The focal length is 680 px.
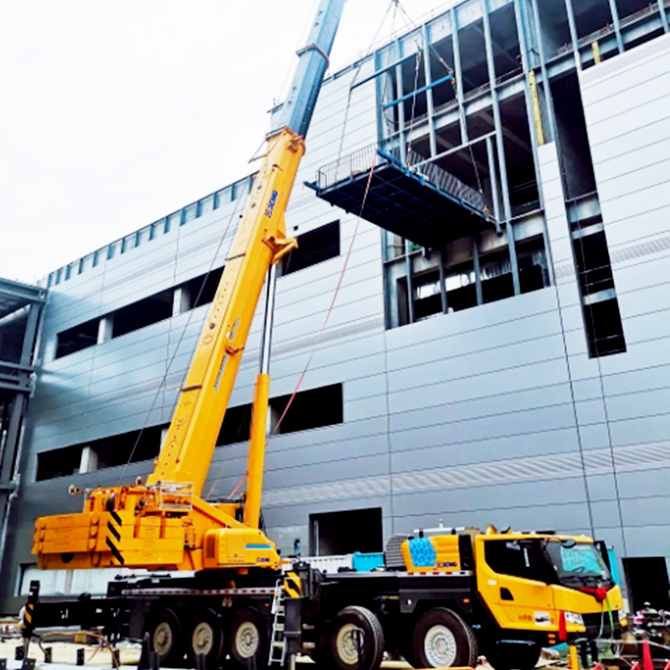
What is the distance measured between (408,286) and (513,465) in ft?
26.3

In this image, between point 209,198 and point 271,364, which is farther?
point 209,198

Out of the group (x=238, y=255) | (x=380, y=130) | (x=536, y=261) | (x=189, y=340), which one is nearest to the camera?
(x=238, y=255)

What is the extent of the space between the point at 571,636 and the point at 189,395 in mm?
8289

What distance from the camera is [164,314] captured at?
41.6m

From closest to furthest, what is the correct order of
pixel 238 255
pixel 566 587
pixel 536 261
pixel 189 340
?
pixel 566 587 < pixel 238 255 < pixel 536 261 < pixel 189 340

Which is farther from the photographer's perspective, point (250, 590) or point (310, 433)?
point (310, 433)

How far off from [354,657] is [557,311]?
1278 cm

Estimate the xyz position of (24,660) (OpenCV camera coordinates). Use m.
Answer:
(-4.39, 4.61, 9.60)

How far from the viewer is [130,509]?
11891 millimetres

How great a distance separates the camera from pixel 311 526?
2586cm

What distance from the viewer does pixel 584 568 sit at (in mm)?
11594

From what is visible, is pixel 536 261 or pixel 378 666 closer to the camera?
pixel 378 666

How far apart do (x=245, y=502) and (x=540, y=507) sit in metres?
9.67

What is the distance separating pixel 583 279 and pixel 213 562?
14732mm

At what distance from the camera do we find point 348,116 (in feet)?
97.2

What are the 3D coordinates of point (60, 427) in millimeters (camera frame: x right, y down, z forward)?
(-16122, 5440, 39875)

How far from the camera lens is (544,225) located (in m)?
22.4

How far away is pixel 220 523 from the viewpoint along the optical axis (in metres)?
13.6

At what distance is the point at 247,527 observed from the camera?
46.5ft

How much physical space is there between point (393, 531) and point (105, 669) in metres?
12.7

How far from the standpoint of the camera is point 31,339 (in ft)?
144

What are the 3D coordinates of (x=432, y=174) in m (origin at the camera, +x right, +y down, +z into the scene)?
(3.28, -5.39, 22.80)
